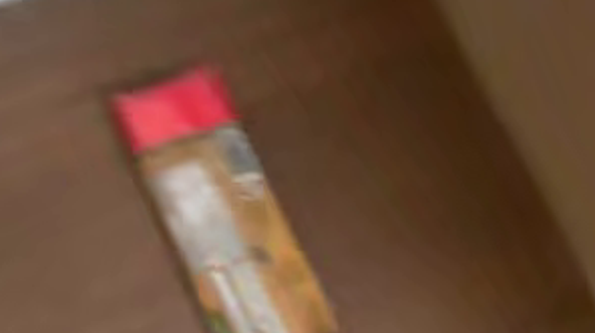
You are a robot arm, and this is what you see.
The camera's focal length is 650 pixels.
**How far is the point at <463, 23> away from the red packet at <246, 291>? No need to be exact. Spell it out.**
Thirty-three centimetres

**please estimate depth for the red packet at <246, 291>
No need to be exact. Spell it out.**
Forty-five centimetres

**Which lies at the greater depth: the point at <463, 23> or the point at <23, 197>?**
The point at <463, 23>

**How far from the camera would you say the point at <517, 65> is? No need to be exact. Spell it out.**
Fifty-nine centimetres

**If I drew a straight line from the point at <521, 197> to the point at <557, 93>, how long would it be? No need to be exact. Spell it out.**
Nine centimetres

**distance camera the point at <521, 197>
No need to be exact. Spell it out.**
Fifty-nine centimetres

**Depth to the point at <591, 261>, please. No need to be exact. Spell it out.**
Fifty-seven centimetres

